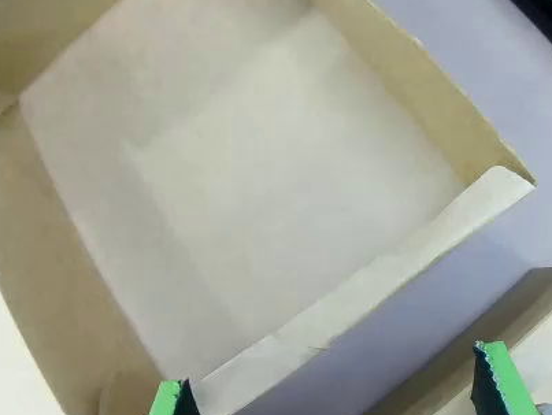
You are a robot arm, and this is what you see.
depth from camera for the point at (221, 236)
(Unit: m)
0.253 meters.
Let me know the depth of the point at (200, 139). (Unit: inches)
10.3 inches.
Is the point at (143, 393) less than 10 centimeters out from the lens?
No.
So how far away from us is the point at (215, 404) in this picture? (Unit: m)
0.150 meters.
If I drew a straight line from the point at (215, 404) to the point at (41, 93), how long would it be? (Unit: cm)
23.5 centimeters.
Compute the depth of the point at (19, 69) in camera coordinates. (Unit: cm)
27.5 centimeters.
